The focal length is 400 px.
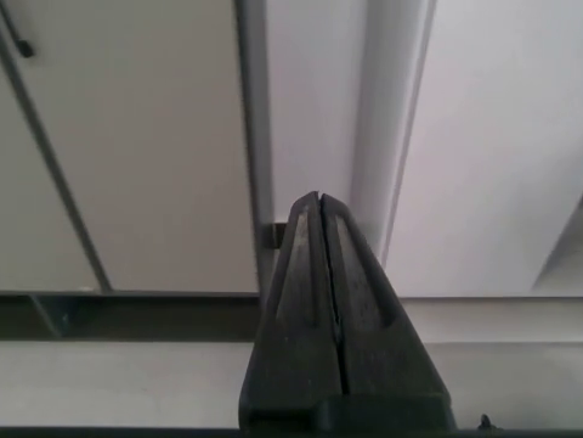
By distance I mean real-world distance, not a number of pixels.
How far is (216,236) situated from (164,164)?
0.103m

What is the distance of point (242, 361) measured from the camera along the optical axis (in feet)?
1.855

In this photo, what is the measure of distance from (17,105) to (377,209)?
382 millimetres

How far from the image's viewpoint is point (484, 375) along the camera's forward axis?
552mm

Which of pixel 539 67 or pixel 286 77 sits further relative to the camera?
pixel 286 77

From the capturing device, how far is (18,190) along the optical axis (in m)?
0.416

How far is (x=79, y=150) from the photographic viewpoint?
388 millimetres

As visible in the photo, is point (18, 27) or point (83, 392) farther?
point (83, 392)

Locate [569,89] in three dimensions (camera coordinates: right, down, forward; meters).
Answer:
(0.247, -0.115, 0.355)

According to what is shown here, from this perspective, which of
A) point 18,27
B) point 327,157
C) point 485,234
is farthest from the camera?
point 327,157

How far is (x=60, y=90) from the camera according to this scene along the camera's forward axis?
1.157ft

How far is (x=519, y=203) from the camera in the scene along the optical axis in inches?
16.98

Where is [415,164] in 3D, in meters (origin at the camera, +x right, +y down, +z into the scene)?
(0.125, -0.054, 0.401)

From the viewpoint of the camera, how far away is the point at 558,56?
33.8cm

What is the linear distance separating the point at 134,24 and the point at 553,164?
0.413m

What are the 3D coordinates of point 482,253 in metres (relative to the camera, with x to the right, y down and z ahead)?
(0.228, 0.041, 0.474)

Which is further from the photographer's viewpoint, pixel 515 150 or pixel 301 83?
pixel 301 83

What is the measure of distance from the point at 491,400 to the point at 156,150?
52.5 cm

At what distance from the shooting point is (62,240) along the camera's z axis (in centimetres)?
45.8

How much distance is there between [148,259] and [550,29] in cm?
46.1

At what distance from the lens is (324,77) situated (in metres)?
0.568

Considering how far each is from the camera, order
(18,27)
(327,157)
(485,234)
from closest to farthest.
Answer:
1. (18,27)
2. (485,234)
3. (327,157)

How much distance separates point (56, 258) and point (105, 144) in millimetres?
183
